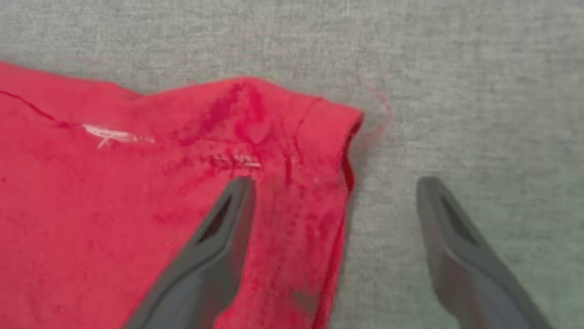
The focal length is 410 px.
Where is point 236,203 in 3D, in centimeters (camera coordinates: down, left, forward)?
(0.9, 1.3, 9.6)

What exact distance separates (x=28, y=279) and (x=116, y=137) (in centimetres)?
5.4

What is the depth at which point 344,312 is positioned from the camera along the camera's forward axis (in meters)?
0.11

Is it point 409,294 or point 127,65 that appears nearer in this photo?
point 409,294

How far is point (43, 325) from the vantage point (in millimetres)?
132

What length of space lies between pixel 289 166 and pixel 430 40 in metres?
0.06

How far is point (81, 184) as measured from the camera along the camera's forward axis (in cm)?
13.8

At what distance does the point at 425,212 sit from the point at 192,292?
5.4 cm

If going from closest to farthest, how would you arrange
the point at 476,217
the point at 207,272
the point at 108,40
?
the point at 207,272 < the point at 476,217 < the point at 108,40

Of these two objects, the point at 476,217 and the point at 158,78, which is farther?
the point at 158,78

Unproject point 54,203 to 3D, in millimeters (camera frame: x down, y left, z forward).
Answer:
(13, 78, 140)

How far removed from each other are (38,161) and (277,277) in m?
0.09

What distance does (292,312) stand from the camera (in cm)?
11.1

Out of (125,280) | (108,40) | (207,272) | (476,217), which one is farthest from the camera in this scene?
(108,40)

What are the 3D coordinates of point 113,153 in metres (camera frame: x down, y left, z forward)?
(-0.004, 0.057, 0.136)

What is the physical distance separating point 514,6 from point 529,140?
0.04 m

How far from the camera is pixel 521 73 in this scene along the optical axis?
0.11 meters

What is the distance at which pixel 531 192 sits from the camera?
0.10m

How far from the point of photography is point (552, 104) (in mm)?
104

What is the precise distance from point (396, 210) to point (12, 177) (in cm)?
13.1

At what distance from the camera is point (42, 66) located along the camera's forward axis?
156 mm

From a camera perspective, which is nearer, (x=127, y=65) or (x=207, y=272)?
(x=207, y=272)

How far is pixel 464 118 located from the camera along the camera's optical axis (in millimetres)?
109
